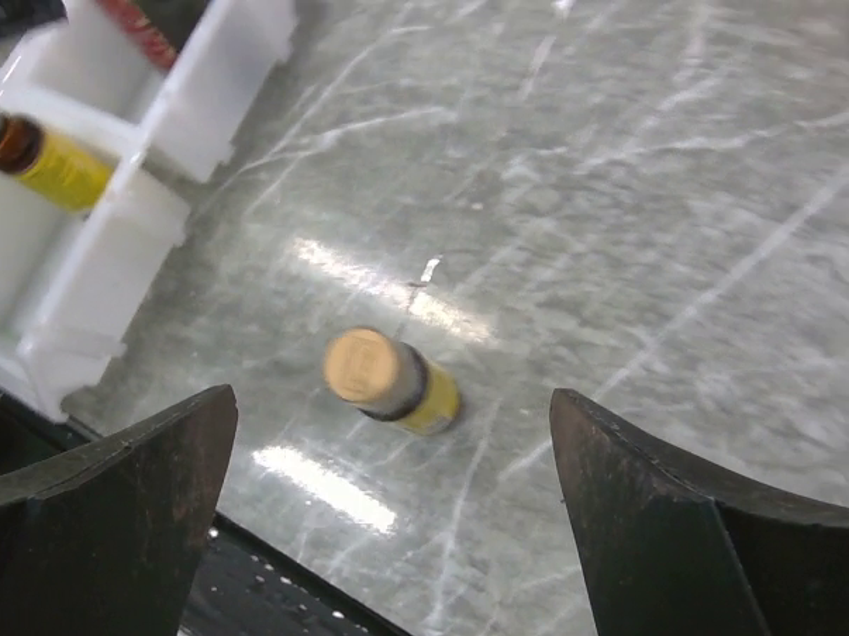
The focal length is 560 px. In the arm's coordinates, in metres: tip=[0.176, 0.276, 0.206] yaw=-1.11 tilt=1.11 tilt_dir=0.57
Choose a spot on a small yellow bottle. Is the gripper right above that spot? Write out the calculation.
Small yellow bottle: pixel (378, 373)
Where the gripper would land: (473, 436)
Error right in the picture ≈ -0.017 m
Error up in the picture ≈ 0.016 m
Picture right, in the arm's axes = (cos(yaw), sin(yaw)) = (cos(-1.11), sin(-1.11)) = (0.445, -0.896)
Picture up, in the arm's axes = (-sin(yaw), cos(yaw)) = (0.896, 0.445)
Move = error right × picture right + error up × picture up = -0.017 × (0.445, -0.896) + 0.016 × (0.896, 0.445) = (0.007, 0.022) m
Target = tip + move = (0.176, 0.276) + (0.007, 0.022) = (0.183, 0.298) m
Distance to move = √(0.007² + 0.022²) = 0.023 m
Lined up (within 0.02 m)? 0.023 ≥ 0.02, so no
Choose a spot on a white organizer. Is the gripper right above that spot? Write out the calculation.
White organizer: pixel (55, 345)
Where the gripper would land: (473, 436)
Error right in the picture ≈ -0.243 m
Error up in the picture ≈ 0.051 m
Picture right, in the arm's axes = (cos(yaw), sin(yaw)) = (cos(-1.11), sin(-1.11)) = (0.445, -0.896)
Picture up, in the arm's axes = (-sin(yaw), cos(yaw)) = (0.896, 0.445)
Move = error right × picture right + error up × picture up = -0.243 × (0.445, -0.896) + 0.051 × (0.896, 0.445) = (-0.062, 0.240) m
Target = tip + move = (0.176, 0.276) + (-0.062, 0.240) = (0.114, 0.516) m
Distance to move = √((-0.062)² + 0.240²) = 0.248 m
Lined up (within 0.02 m)? 0.248 ≥ 0.02, so no
